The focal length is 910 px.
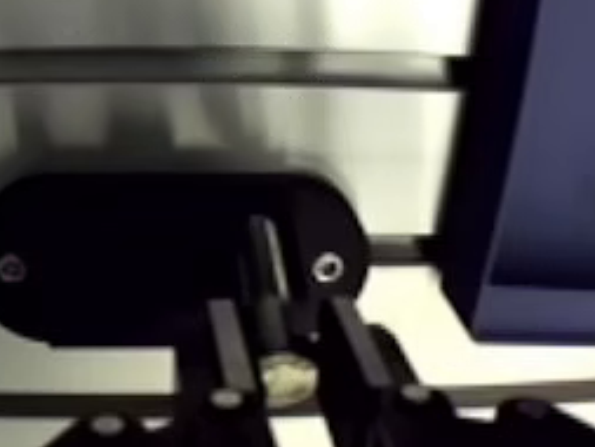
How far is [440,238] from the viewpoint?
0.828 ft

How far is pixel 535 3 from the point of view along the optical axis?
197mm

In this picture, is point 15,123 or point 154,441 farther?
point 15,123

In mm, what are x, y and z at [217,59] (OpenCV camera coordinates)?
(-20, -41, 225)

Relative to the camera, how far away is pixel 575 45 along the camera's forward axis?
227 millimetres

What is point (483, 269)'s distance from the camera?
8.72 inches

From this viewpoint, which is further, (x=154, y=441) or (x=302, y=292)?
(x=302, y=292)

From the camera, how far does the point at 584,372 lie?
281 mm

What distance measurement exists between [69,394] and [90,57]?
0.097 meters

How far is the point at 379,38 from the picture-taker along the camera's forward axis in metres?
0.223

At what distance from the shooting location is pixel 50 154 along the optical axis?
0.725 feet

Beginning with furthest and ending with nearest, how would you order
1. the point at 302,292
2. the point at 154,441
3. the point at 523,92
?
the point at 302,292
the point at 523,92
the point at 154,441

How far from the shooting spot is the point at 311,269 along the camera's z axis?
0.758ft

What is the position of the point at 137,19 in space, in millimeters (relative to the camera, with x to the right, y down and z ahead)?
(-38, -49, 211)

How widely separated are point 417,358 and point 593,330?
55 millimetres

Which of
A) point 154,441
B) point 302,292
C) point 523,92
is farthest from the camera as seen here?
point 302,292

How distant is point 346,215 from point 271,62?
43 mm

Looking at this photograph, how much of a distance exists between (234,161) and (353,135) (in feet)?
0.104

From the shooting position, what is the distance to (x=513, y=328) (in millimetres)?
231

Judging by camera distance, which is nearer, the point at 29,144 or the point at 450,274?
the point at 29,144

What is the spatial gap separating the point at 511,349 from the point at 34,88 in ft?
0.524

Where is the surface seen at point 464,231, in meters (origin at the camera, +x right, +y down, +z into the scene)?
(0.044, 0.002, 0.236)

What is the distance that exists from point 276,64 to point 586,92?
3.30 inches
